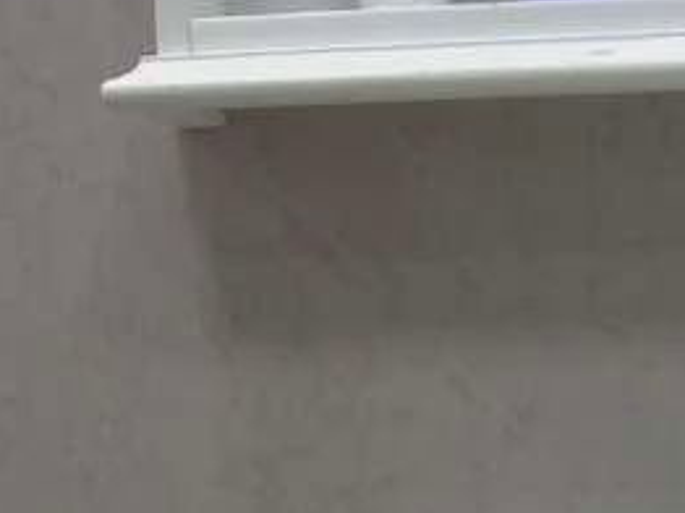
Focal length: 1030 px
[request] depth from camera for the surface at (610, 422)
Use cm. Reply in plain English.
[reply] Its depth is about 59.2 centimeters.
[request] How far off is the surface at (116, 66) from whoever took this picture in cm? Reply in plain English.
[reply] Estimated at 61.8 centimeters.
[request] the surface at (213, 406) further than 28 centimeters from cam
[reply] Yes
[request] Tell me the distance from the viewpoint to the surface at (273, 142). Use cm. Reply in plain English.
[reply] It's about 60.6 centimeters away.
